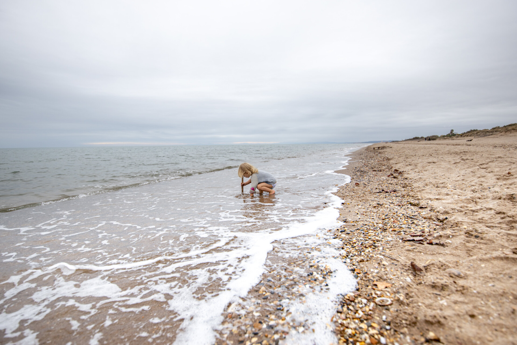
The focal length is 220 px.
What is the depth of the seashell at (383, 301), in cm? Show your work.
Edges: (375, 301), (392, 301)
Physical size ≈ 17.4 cm
Apparent size = 392 - 375 = 17 px
Distance from the camera = focal length * physical size / apparent size = 220 * 17.4 / 17 = 225.2 cm
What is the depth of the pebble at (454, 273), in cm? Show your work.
Edges: (445, 270), (463, 276)
Physical size ≈ 21.3 cm
Apparent size = sqrt((463 - 445)^2 + (276 - 270)^2) = 19 px
Distance from the camera = focal length * physical size / apparent size = 220 * 21.3 / 19 = 246.6 cm
